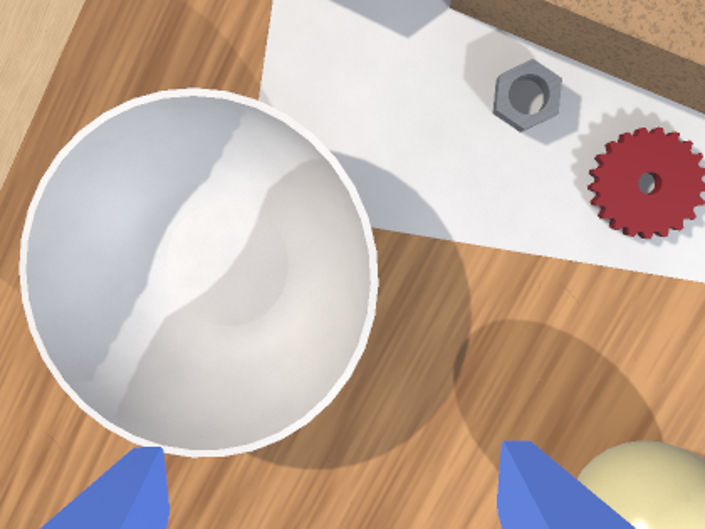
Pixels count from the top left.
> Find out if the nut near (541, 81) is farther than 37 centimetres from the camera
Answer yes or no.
no
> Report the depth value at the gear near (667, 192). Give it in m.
Roughly 0.268 metres.
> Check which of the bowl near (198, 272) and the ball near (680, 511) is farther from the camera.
The bowl is more distant.
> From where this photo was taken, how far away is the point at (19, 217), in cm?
30.9 centimetres, roughly.
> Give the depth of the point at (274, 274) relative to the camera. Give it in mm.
About 294 millimetres from the camera.
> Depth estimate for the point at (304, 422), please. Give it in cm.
Its depth is about 25.4 centimetres.
